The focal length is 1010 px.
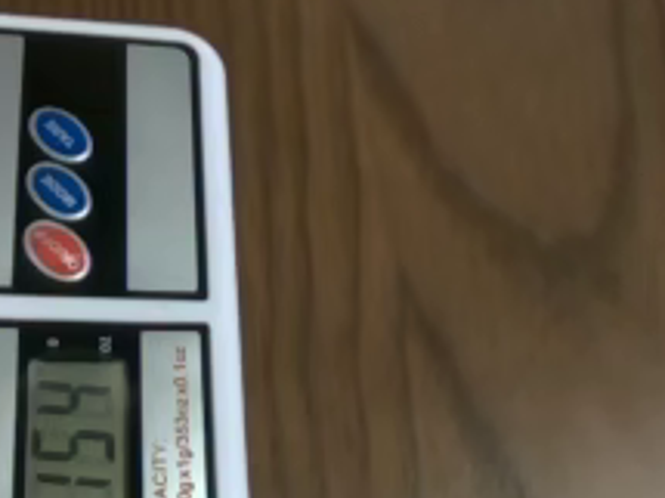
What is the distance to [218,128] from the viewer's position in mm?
236

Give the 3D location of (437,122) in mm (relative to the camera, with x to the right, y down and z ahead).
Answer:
(26, -32, 263)

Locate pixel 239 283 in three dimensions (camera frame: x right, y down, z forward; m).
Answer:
(-0.022, 0.008, 0.232)

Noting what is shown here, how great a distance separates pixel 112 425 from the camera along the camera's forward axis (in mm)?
194

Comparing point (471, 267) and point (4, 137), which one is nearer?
point (4, 137)

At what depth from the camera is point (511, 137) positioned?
0.26 m

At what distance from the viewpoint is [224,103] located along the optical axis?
0.791 feet

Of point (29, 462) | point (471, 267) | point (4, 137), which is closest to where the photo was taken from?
point (29, 462)

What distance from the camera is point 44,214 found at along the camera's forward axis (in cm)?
21.3

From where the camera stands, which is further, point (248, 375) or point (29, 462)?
point (248, 375)

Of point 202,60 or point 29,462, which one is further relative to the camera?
point 202,60

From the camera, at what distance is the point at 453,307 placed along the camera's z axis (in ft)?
0.78

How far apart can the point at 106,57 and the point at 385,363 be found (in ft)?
0.32

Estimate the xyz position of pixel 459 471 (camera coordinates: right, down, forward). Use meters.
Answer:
(0.027, 0.048, 0.218)

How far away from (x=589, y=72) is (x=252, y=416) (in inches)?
5.24

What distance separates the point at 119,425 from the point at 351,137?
0.10 m

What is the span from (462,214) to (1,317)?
113 mm

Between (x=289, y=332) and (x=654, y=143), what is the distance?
0.361 feet

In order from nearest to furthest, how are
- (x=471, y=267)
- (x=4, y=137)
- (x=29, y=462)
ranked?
(x=29, y=462) < (x=4, y=137) < (x=471, y=267)

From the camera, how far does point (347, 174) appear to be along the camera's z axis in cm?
25.1

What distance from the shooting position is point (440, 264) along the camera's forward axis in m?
0.24

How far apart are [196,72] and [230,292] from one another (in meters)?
0.06

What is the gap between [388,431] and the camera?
0.22 meters
